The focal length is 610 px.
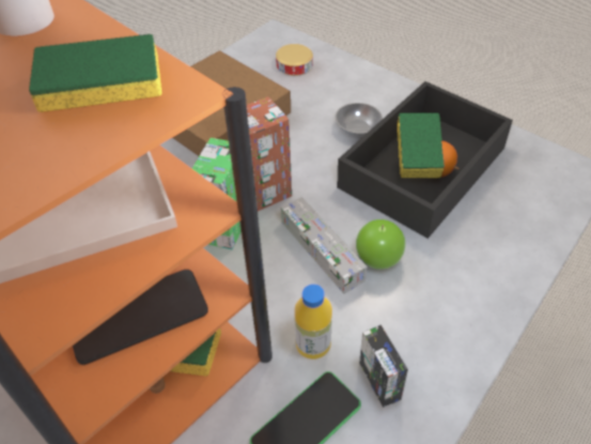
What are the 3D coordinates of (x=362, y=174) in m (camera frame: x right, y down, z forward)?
(0.119, -0.083, 1.070)

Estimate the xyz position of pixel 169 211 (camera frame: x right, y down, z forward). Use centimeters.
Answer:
(-13.3, -1.2, 66.5)

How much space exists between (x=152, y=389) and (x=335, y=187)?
481 mm

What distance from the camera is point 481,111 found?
117.6 centimetres

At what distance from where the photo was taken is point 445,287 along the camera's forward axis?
994 millimetres

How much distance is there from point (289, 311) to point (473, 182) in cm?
43.7

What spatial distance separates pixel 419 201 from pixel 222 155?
13.09 inches

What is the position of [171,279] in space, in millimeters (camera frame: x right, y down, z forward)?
(-158, 73, 807)

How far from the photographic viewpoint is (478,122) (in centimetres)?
119.8

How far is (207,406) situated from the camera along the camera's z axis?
34.32 inches

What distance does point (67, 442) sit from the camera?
64.7 cm

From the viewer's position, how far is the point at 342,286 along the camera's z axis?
98.0 cm

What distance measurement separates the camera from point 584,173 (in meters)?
1.154

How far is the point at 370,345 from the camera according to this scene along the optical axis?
0.829m

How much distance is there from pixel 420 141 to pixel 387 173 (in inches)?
4.49

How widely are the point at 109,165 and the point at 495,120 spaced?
2.852 ft

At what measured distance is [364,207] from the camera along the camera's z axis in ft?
3.652
